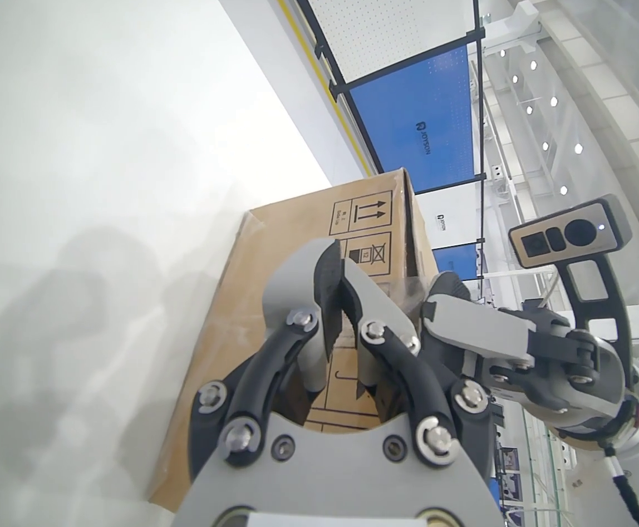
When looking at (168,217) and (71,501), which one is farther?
(168,217)

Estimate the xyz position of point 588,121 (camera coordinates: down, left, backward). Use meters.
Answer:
(-3.218, -6.040, -5.079)

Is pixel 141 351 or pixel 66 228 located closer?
pixel 66 228

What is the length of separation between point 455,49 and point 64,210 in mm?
2514

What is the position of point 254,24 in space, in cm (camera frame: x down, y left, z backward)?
(-125.5, 34.7, -135.1)

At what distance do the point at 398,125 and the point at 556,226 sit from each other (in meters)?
2.661

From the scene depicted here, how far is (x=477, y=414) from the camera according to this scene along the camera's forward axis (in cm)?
6.2

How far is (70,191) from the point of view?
6.06 inches

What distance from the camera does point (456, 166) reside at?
2751 millimetres

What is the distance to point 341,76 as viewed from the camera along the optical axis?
82.84 inches

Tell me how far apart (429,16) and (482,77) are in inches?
25.95

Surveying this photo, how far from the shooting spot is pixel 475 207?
3.270 meters

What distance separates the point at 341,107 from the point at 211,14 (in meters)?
2.395

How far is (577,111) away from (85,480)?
842.3 centimetres

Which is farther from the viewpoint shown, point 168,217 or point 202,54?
point 202,54

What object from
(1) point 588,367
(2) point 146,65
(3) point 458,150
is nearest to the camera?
(1) point 588,367

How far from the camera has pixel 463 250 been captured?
165.02 inches

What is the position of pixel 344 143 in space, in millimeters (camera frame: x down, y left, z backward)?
(-1057, -224, -2317)

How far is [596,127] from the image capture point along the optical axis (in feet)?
16.344

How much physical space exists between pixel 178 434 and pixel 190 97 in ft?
0.868

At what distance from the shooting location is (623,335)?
0.481ft

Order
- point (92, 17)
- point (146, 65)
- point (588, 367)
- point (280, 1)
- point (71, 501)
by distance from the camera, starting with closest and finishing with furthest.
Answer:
point (588, 367) < point (71, 501) < point (92, 17) < point (146, 65) < point (280, 1)

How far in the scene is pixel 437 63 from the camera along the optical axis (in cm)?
189.0
